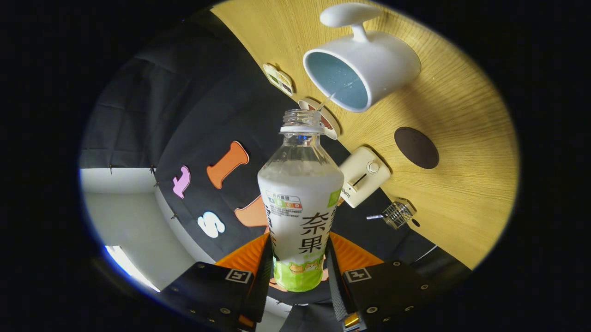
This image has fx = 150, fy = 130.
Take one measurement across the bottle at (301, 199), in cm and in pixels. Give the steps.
Actual span ≈ 4.8 cm
Edges: (264, 206), (340, 193)
Span in pixels = √((340 − 264)² + (206 − 193)²) = 77 px
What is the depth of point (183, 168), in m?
0.757
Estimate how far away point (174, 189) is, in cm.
79.4
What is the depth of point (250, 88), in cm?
64.5
